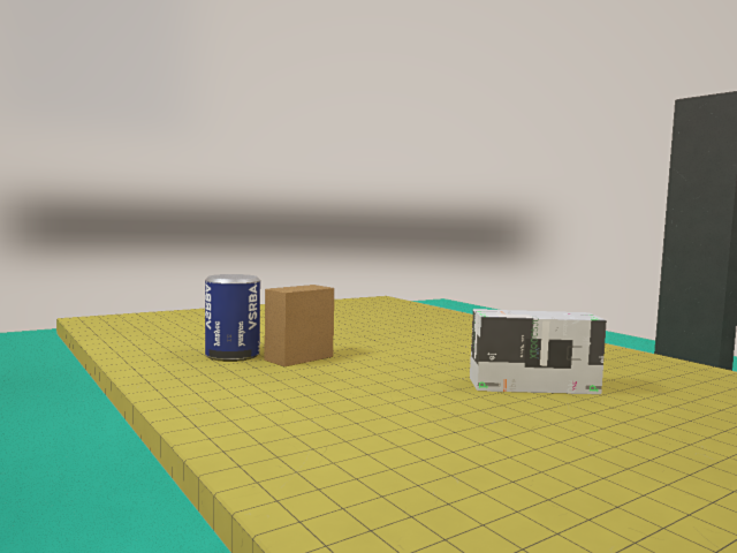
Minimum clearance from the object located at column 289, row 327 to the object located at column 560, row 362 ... 198 mm
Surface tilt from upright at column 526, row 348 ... 0 deg
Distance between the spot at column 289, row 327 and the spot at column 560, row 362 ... 336 mm
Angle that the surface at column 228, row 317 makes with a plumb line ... 0 deg
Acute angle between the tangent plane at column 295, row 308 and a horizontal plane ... 90 deg
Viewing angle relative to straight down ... 84 deg
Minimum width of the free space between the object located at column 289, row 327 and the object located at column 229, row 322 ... 16 mm
